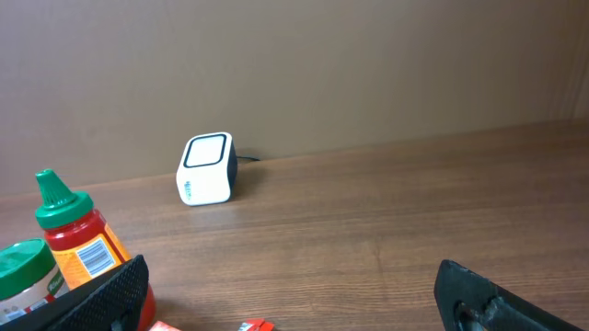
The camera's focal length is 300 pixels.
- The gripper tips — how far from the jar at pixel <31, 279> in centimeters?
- 33.0 centimetres
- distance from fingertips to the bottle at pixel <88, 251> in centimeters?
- 24.0 centimetres
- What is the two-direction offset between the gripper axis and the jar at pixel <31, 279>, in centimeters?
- left 25.5 centimetres / down 15.1 centimetres
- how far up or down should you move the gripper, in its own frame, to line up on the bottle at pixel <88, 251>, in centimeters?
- down 10.3 centimetres
